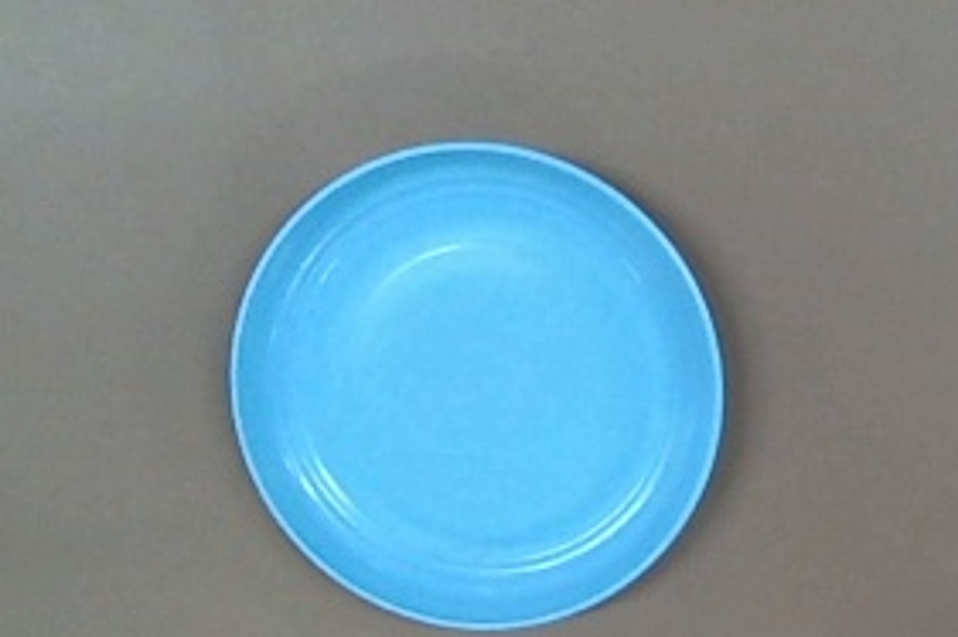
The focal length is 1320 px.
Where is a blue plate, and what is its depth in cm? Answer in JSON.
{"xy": [475, 362], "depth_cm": 54.8}
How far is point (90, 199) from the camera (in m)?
0.540
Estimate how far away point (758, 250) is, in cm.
54.0
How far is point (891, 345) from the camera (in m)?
0.549
